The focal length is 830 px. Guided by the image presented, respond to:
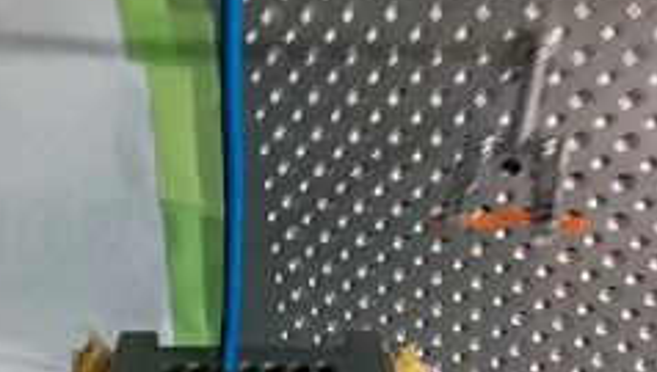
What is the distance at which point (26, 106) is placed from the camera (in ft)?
1.551

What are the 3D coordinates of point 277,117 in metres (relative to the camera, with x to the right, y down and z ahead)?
(-0.026, -0.035, 0.429)

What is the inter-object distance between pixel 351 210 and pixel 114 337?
0.201 m

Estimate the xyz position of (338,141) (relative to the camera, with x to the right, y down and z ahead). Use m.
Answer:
(0.005, -0.022, 0.426)

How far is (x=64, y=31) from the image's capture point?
0.442 metres

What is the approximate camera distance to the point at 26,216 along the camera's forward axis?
516 mm

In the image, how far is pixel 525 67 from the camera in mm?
379

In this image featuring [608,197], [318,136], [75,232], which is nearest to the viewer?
[608,197]

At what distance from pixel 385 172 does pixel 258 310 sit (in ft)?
0.401

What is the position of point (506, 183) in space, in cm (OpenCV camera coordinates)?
(8.4, -0.1, 41.2)

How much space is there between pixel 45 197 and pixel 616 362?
339mm

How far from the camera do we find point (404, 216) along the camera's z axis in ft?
1.425

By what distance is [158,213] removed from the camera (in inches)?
18.82

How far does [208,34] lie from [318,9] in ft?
0.191

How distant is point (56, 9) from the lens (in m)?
0.437

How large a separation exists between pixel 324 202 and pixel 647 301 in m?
0.165

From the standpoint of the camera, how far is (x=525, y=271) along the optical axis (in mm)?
429

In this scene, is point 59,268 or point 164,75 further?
point 59,268

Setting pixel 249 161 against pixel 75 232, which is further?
pixel 75 232

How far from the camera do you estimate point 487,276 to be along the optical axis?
0.437 m

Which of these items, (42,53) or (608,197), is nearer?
(608,197)

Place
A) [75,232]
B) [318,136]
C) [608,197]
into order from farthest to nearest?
[75,232] → [318,136] → [608,197]

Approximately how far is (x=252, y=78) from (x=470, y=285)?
15.6 centimetres
